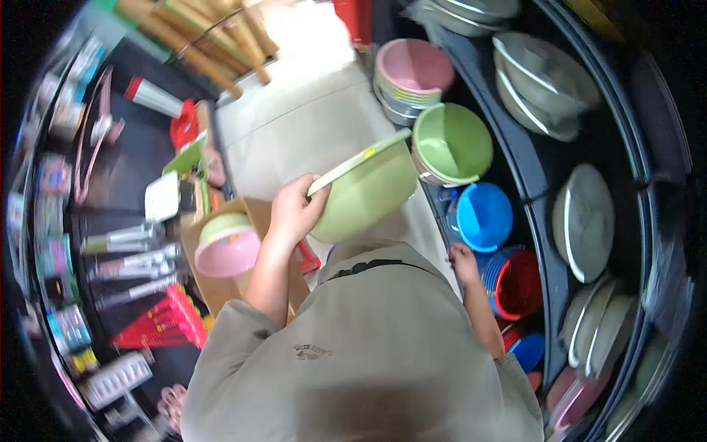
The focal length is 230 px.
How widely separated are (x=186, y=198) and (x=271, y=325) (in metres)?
1.245

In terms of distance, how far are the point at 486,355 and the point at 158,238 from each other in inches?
51.13

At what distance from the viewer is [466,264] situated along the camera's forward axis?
1.786 ft

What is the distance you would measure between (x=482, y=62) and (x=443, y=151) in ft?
2.505

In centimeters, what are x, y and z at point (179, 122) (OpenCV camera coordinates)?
(-150.3, -86.6, 137.0)

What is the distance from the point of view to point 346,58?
1441 mm

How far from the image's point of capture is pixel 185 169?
135.0 centimetres

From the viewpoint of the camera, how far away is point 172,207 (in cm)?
90.0

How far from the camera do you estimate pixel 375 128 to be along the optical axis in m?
1.428

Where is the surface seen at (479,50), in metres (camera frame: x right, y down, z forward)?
(0.369, -0.510, 0.446)

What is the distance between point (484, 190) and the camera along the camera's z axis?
3.663ft

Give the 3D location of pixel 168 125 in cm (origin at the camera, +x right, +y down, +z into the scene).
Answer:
(-168.6, -89.1, 139.7)

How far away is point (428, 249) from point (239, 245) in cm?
110.3

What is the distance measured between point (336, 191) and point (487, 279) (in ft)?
3.014

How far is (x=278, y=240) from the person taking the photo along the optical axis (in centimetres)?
33.1

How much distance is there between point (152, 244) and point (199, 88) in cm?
168.9

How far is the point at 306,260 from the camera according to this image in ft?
4.681

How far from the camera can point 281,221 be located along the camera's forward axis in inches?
13.13
